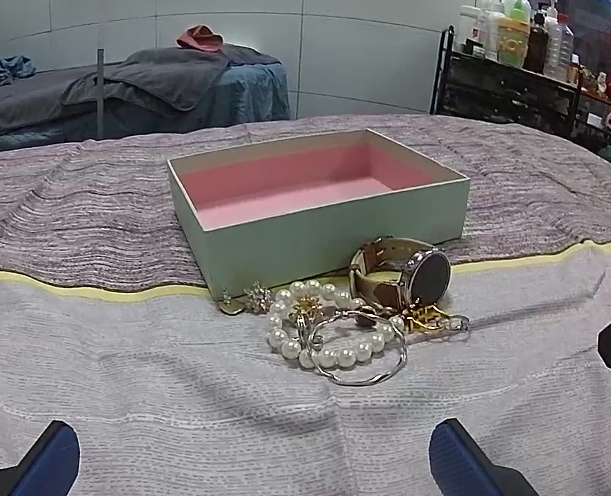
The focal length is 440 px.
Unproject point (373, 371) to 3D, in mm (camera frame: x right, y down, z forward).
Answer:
(34, 59, 206)

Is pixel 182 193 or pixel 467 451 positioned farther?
pixel 182 193

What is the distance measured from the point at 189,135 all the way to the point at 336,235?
0.385 meters

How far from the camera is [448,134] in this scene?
56.8 cm

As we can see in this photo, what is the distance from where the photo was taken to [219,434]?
16.7 centimetres

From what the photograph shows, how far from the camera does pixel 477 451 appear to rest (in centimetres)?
8.9

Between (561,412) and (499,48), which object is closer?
(561,412)

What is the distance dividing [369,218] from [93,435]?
205 millimetres

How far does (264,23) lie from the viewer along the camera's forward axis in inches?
56.84

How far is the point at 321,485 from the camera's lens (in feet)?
0.482

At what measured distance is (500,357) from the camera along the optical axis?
0.208 meters

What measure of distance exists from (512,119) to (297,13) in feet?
2.819

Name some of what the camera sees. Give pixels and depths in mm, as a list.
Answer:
- smooth matt cardboard box [323,238]: 272 mm
- matt woven bedspread [182,478]: 146 mm

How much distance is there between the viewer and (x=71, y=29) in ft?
5.145

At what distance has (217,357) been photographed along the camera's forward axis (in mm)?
207

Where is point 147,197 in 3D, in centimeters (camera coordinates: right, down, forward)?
(-15.0, -5.1, 39.7)

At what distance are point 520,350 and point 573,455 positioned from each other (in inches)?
2.72

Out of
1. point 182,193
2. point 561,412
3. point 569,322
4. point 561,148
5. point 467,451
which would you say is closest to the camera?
point 467,451
